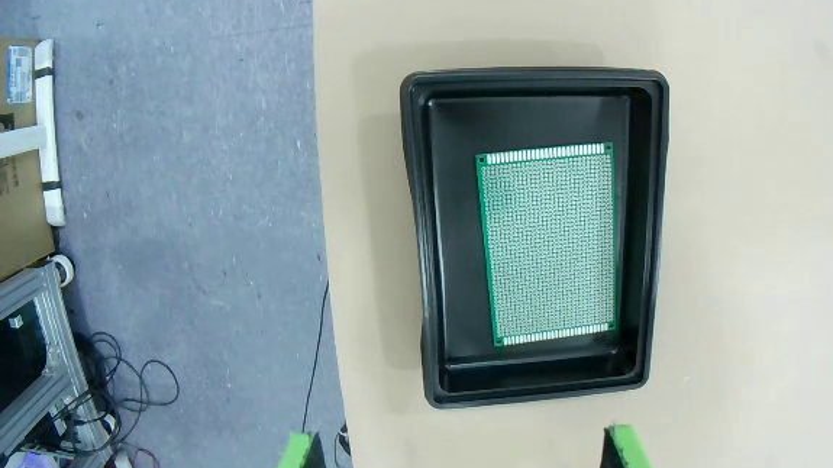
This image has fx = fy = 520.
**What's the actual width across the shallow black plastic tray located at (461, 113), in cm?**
About 13.2cm.

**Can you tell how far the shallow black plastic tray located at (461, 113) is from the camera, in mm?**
About 272mm.

